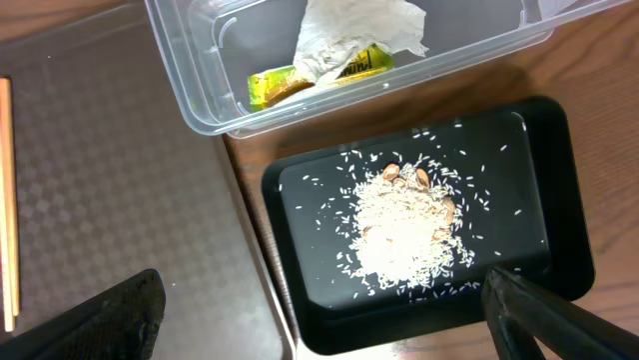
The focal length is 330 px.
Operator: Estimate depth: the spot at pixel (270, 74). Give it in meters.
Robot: The camera is 0.299 meters from the spot at pixel (270, 74).
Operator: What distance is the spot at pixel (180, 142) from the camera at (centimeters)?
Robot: Approximately 31.9 centimeters.
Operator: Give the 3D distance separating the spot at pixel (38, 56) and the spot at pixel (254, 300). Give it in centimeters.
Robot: Around 32.1 centimeters.
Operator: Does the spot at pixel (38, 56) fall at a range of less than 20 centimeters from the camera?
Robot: no
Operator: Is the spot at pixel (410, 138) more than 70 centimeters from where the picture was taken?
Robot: no
